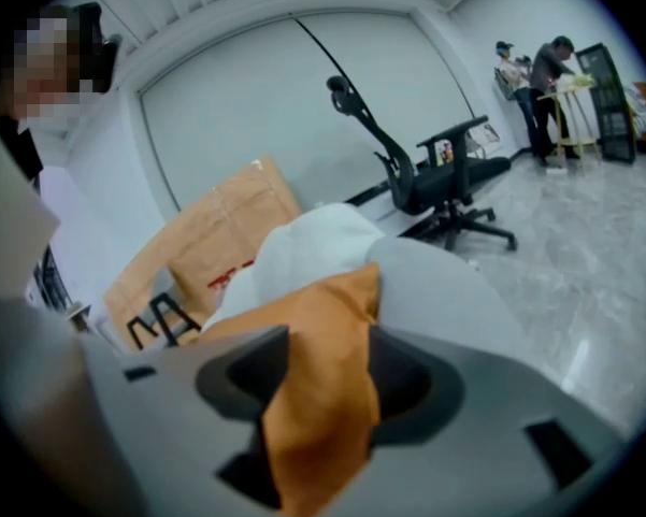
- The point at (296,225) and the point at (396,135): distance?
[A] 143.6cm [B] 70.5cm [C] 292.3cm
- A
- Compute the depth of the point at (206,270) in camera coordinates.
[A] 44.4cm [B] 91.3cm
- B
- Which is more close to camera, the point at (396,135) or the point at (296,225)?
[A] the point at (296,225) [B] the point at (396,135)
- A
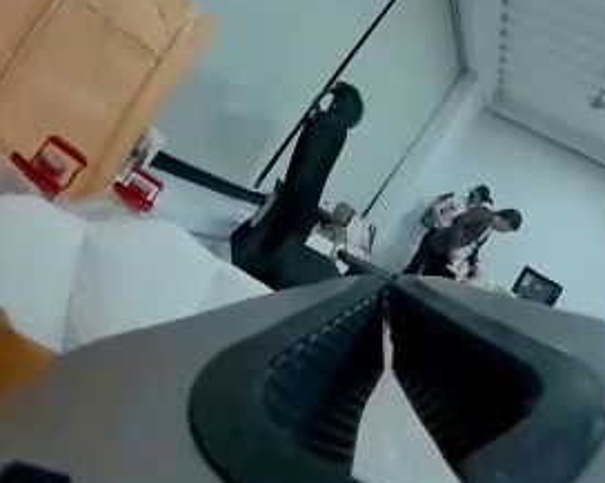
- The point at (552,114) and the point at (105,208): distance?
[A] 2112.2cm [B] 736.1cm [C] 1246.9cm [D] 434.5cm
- D
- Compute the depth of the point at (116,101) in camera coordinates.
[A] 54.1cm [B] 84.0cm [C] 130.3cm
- B
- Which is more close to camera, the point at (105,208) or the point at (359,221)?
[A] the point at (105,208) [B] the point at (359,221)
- A
